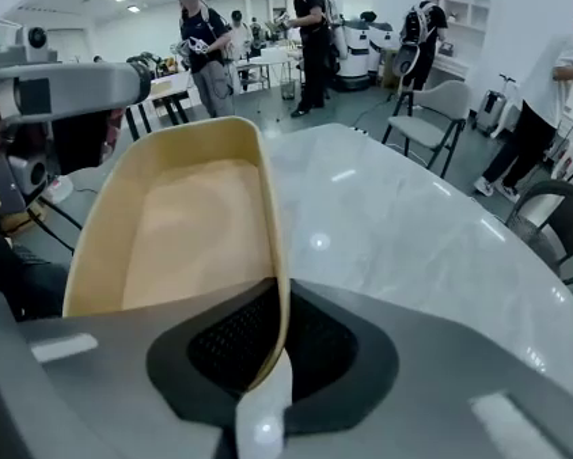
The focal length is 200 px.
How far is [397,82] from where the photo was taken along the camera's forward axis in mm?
2466

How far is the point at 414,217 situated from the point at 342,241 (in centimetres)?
17.5

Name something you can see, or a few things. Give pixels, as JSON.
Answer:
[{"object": "shallow tan moulded-fibre container", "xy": [179, 231]}]

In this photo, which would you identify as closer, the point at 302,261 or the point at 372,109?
the point at 302,261

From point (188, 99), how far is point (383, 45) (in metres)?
3.286

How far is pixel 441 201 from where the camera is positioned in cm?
42.4

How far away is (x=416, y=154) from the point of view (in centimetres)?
162.8

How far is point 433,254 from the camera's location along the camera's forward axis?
0.357 m

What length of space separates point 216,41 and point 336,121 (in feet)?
4.842

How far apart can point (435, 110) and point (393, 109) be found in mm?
1270

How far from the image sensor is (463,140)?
70.73 inches

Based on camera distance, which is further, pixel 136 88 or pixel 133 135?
pixel 133 135

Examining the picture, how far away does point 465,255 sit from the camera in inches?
13.60

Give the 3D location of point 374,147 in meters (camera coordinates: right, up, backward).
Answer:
(0.268, 0.238, -0.556)

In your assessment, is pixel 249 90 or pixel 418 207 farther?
pixel 249 90

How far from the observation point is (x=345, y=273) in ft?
1.157

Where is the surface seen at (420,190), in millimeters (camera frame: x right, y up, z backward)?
(329, 81, -447)

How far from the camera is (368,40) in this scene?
6.713ft
